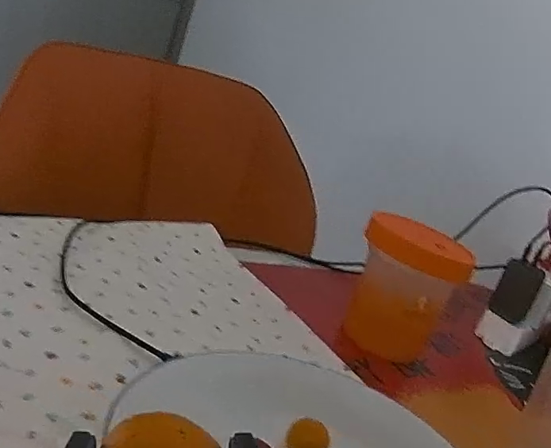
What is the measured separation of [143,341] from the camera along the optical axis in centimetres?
36.7

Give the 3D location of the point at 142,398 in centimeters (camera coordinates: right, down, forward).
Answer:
(-6.3, 8.3, 26.8)

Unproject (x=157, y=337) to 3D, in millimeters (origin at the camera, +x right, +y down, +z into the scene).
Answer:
(-80, 77, 391)

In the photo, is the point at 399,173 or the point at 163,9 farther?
the point at 163,9

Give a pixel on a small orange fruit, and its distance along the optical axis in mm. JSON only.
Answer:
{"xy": [306, 437], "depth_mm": 306}

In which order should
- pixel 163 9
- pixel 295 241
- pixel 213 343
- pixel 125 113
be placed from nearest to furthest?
pixel 213 343
pixel 125 113
pixel 295 241
pixel 163 9

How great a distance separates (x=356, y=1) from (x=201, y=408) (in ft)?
3.629

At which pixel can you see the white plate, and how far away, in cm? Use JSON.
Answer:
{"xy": [371, 435], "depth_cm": 32.9}

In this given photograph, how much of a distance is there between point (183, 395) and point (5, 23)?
149.2 centimetres

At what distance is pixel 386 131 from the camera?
44.81 inches

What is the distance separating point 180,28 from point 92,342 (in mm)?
1576

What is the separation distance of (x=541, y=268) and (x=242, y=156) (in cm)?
43.0

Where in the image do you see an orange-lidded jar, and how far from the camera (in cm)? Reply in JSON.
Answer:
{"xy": [406, 284], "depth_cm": 48.1}

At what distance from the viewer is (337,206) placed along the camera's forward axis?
123.4cm

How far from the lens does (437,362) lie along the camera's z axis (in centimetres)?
54.1

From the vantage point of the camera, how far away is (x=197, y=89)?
2.692 feet

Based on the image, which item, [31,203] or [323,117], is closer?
[31,203]

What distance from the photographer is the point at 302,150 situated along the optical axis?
1.329 metres

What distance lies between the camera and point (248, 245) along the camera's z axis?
67.3 centimetres

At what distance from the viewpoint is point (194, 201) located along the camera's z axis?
2.662 feet
